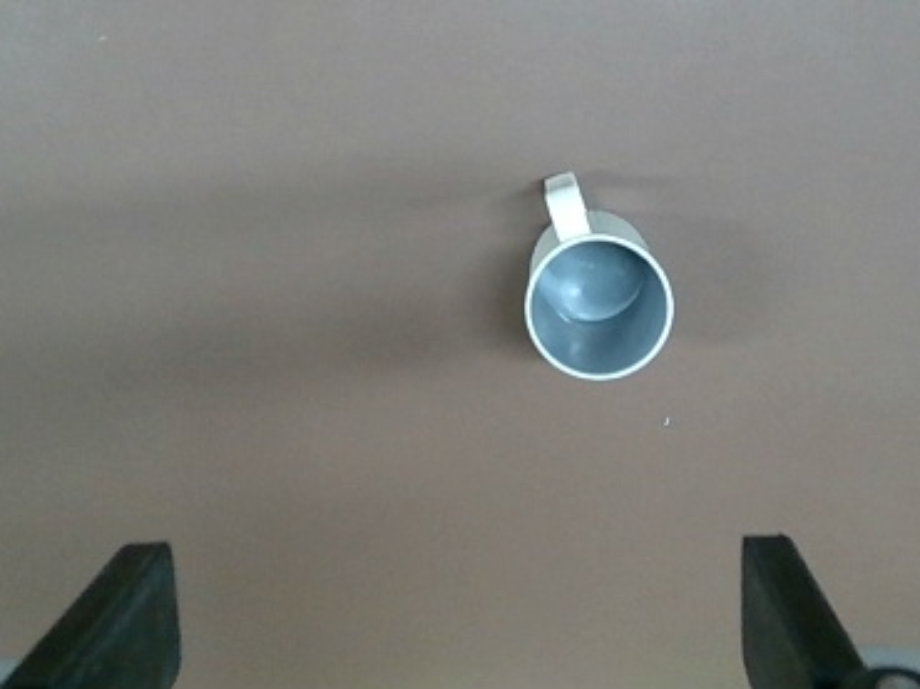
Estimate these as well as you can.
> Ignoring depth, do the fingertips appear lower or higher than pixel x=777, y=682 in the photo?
higher
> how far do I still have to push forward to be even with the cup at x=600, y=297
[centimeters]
43.5 centimeters
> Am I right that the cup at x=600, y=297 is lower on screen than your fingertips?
no
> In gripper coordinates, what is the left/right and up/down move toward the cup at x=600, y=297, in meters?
right 0.061 meters / down 0.050 meters
